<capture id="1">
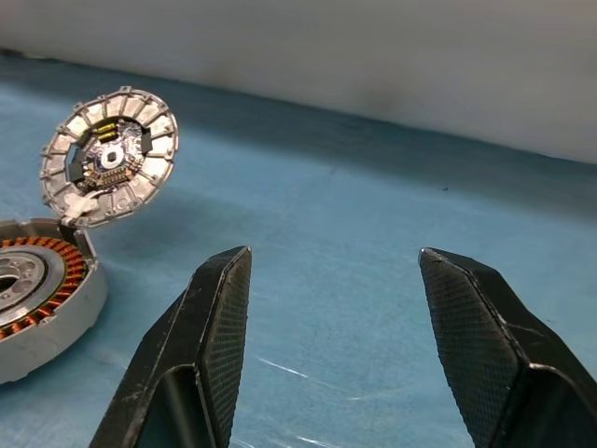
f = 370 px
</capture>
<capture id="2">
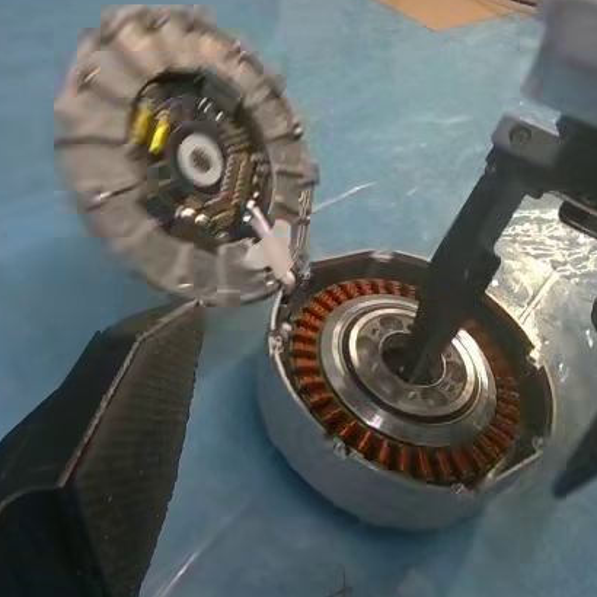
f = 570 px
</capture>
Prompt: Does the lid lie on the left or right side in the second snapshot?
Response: Left

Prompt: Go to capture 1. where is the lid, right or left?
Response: Left

